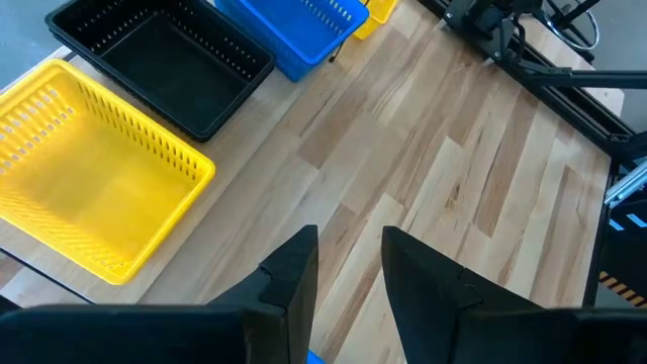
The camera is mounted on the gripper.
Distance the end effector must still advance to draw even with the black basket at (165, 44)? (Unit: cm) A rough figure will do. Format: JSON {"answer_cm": 32}
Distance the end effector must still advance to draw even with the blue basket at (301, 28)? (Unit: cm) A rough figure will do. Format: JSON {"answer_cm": 39}
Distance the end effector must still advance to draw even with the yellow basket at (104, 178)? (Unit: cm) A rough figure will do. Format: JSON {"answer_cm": 23}
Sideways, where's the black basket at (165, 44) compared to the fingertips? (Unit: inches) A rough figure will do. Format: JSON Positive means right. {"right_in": -8}
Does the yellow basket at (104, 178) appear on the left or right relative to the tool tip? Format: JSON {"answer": "left"}
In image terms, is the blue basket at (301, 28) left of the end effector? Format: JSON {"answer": true}
